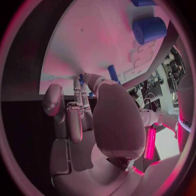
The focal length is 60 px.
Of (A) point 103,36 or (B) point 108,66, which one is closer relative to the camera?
(A) point 103,36

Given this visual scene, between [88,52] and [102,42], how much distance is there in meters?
0.027

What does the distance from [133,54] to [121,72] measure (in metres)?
0.077

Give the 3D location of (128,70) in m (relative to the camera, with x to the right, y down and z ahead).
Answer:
(0.122, -0.085, 0.179)

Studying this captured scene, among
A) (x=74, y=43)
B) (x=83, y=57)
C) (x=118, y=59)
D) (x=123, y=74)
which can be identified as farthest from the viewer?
(x=123, y=74)

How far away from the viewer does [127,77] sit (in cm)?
24.3

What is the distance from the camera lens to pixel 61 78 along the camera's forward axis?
0.108m

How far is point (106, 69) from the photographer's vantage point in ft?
0.457

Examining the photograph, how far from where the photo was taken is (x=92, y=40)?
0.218ft

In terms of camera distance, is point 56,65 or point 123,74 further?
point 123,74

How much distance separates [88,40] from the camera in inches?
2.52

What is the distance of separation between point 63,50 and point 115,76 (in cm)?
10.8

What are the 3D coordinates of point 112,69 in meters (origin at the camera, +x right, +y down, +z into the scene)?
(0.038, -0.052, 0.118)

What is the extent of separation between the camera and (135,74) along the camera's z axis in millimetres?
232

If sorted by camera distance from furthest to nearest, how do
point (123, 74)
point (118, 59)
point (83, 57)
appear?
point (123, 74) > point (118, 59) > point (83, 57)

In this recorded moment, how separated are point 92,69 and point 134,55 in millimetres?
117

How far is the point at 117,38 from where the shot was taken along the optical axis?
70mm

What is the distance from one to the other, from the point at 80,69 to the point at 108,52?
6.6 centimetres

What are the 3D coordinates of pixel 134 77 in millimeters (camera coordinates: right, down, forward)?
(233, -102, 279)

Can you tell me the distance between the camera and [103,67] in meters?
0.131

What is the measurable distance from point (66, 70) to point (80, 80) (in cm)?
3.4

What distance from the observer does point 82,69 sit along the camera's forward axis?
0.112 metres

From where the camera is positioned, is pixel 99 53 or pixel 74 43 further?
pixel 99 53
